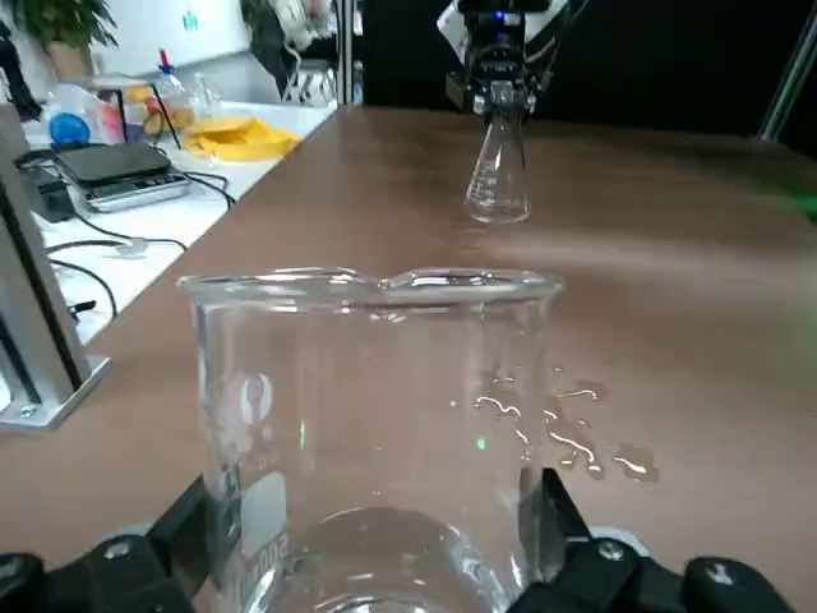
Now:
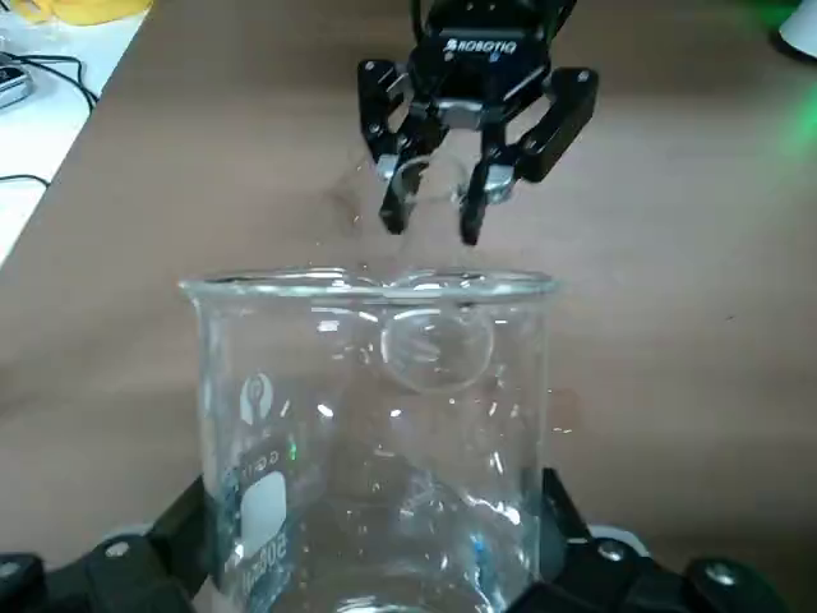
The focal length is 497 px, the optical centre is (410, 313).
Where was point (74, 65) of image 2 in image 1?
[222, 181]
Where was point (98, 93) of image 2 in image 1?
[237, 199]
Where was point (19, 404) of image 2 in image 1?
[130, 390]
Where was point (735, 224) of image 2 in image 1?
[797, 341]
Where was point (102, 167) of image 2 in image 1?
[231, 242]
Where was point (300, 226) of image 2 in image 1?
hidden
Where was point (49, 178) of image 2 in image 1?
[188, 245]
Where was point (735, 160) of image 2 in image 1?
[790, 295]
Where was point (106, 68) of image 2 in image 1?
[246, 185]
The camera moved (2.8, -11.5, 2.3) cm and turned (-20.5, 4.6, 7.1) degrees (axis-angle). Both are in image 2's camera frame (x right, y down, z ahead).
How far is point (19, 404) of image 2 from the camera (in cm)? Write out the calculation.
Match in image 1: (130, 390)
Lens distortion: small
Corrected for the turn = (130, 390) rotated by (20.5, -4.6, -7.1) degrees = (77, 249)
Disparity in y = 249 - 404 = -155 px
Pixels from centre = 249 - 313 = -64 px
Depth = (focal length · move down - pixels from centre · move ahead) / disparity = (497 · (-11.5) - (-64) · 2.3) / (-155) = (-5715.5 - (-147.2)) / (-155) = -5568.3 / (-155) = 35.9 cm
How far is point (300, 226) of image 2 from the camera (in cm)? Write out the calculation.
Match in image 1: hidden, so can't triangulate
Estimated depth ≈ 47.7 cm
